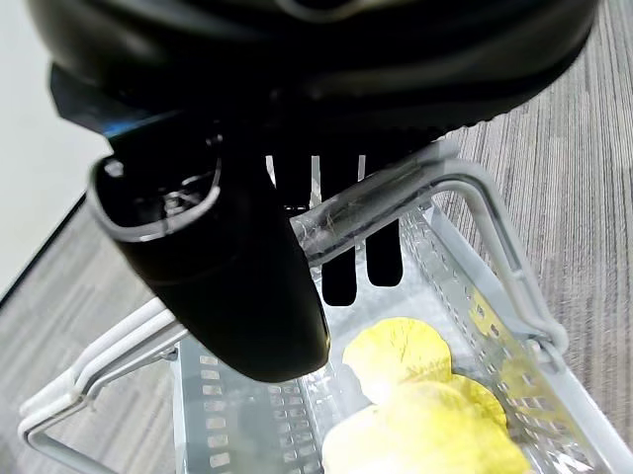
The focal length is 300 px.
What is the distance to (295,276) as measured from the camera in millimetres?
71

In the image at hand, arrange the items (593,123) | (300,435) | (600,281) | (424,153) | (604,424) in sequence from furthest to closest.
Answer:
1. (593,123)
2. (600,281)
3. (300,435)
4. (604,424)
5. (424,153)

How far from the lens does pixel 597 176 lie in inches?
24.19

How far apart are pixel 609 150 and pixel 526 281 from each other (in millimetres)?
783

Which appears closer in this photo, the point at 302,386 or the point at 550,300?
the point at 302,386

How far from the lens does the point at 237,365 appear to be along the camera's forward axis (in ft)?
0.26

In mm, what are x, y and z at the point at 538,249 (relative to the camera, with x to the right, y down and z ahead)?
(447, 6, 601)

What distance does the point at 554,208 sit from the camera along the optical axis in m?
0.62

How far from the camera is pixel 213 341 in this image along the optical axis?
0.234 ft

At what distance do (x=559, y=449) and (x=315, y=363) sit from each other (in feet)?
0.61

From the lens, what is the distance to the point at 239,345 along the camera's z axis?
74mm

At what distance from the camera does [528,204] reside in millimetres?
657

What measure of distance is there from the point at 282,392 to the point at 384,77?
0.33m

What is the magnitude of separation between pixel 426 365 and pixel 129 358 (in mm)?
254

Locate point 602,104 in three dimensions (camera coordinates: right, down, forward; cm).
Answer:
(67.4, -33.5, 69.3)

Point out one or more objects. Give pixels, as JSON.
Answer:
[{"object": "yellow vegetable", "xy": [425, 416]}]

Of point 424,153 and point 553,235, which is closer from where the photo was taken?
point 424,153

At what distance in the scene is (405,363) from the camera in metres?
0.30
